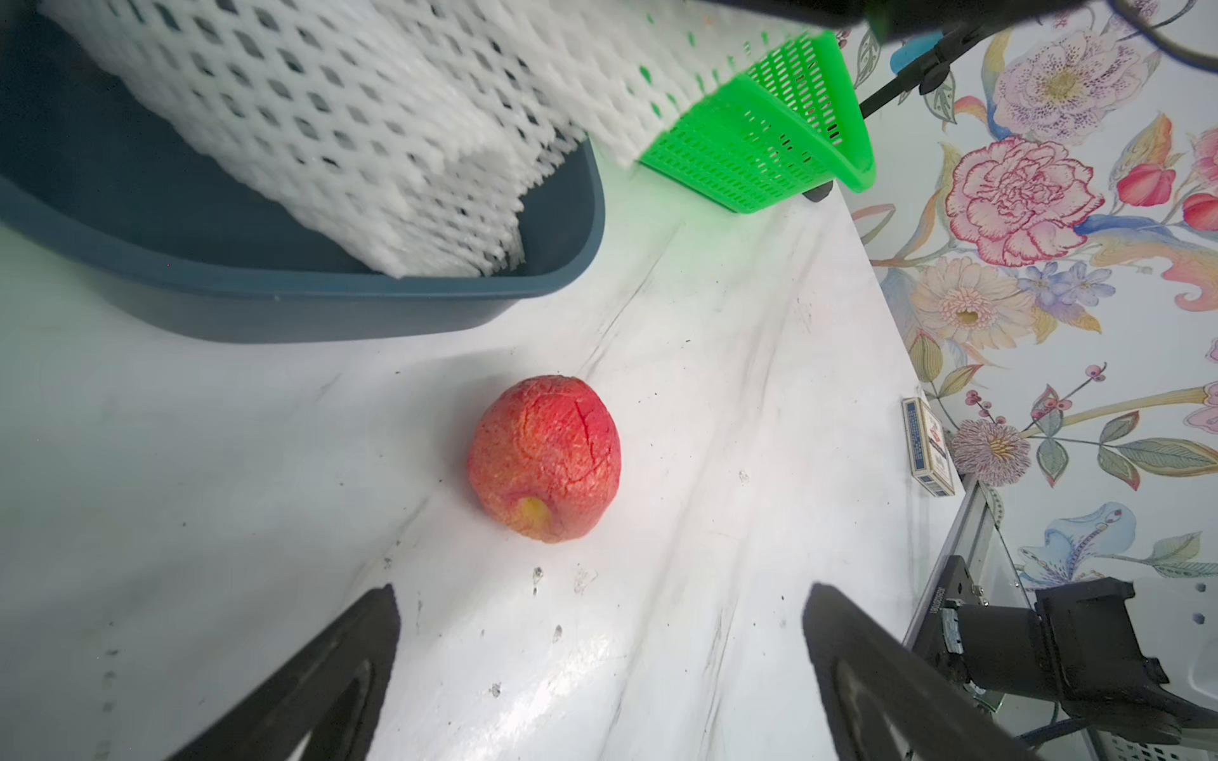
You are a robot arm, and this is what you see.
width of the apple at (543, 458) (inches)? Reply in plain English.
The span of the apple at (543, 458) from edge to edge is 2.0in.

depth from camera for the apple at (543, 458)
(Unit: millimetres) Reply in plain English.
The camera sees the apple at (543, 458) at a depth of 130mm.

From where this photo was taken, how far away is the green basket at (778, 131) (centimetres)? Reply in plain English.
From the lens, the green basket at (778, 131) is about 25.4cm away.

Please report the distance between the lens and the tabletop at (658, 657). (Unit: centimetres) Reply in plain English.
Looking through the camera, the tabletop at (658, 657) is about 20.1cm away.

